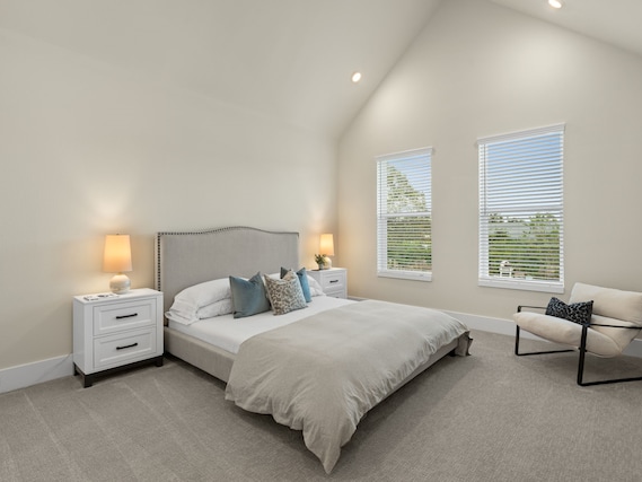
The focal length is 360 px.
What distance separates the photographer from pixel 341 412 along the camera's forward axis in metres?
1.95

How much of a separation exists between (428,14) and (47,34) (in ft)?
14.1

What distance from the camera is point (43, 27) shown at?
306cm

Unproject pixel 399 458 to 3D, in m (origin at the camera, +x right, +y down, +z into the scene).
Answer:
(0.44, 1.22, 2.01)

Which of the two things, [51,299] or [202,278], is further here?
[202,278]

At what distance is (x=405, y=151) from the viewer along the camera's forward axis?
5.17 m

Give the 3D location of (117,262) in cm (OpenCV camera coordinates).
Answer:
(-183, 19, 334)

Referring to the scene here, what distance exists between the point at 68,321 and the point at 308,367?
2.46 metres

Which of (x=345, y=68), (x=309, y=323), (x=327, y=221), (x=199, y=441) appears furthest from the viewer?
(x=327, y=221)

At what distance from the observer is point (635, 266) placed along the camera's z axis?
3468 millimetres

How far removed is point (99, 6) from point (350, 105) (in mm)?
3402

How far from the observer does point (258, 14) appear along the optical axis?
373 cm

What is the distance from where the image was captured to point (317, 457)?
6.68 feet

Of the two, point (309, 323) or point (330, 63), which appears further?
point (330, 63)

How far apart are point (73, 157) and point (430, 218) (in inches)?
162

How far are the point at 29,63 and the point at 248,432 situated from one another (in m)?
3.40

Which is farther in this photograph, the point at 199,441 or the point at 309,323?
the point at 309,323

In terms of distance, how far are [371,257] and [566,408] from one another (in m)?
3.40

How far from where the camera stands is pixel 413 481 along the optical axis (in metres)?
1.83

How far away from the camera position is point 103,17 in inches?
125

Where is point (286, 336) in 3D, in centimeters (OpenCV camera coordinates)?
(-25, 70, 265)

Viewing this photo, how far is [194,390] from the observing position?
2.94 m

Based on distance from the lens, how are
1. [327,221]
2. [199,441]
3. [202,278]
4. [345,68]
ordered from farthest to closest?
1. [327,221]
2. [345,68]
3. [202,278]
4. [199,441]
